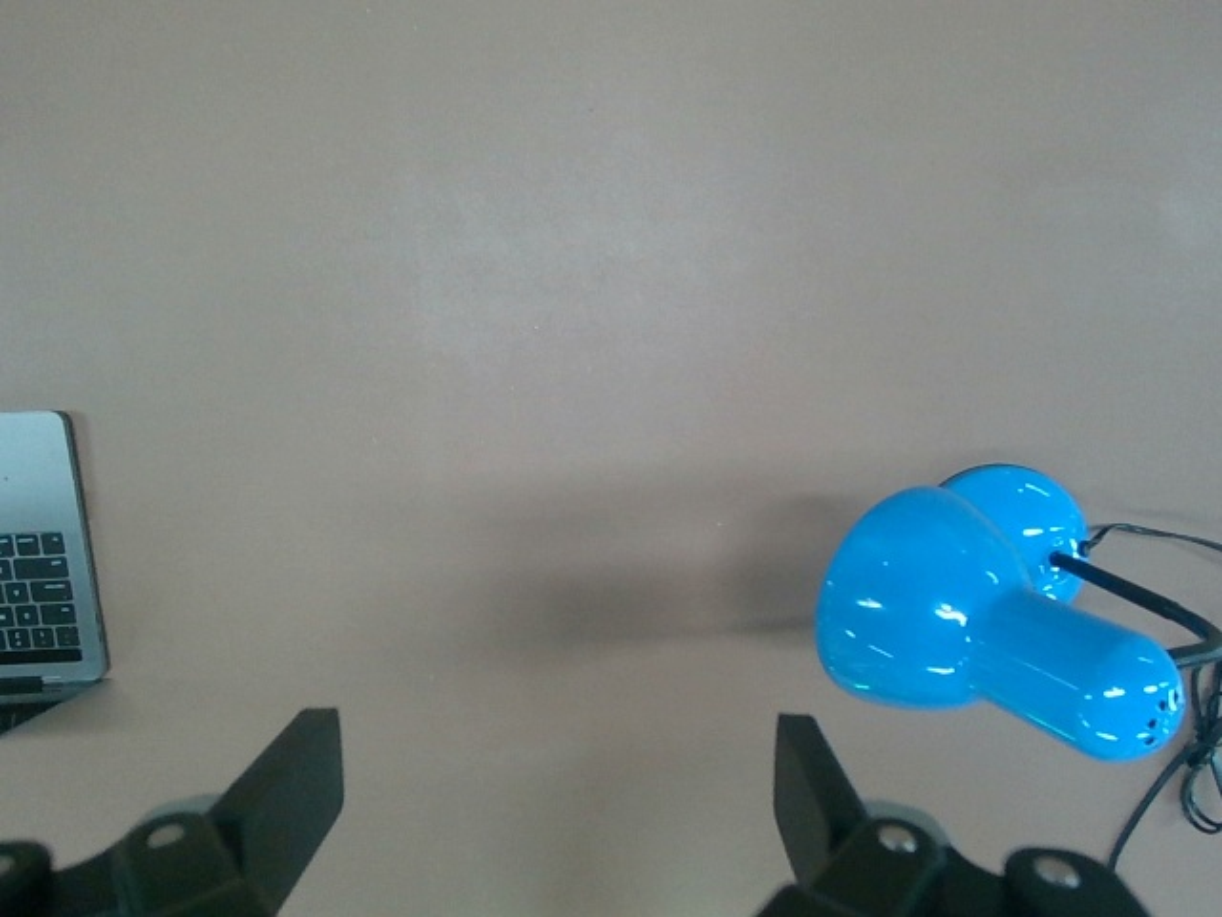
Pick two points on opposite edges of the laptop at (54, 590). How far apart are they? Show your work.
Actual size ≈ 22.8 cm
Edge pixels: (54, 413), (54, 703)
Size in pixels = 703 − 413 = 290 px
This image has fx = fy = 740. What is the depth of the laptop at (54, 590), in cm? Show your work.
Depth = focal length × actual size / size in pixels = 740 × 22.8 / 290 = 58.2 cm
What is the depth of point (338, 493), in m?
0.563
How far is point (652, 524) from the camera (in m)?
0.569
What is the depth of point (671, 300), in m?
0.545
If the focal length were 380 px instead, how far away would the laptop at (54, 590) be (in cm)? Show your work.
Depth = focal length × actual size / size in pixels = 380 × 22.8 / 290 = 29.9 cm
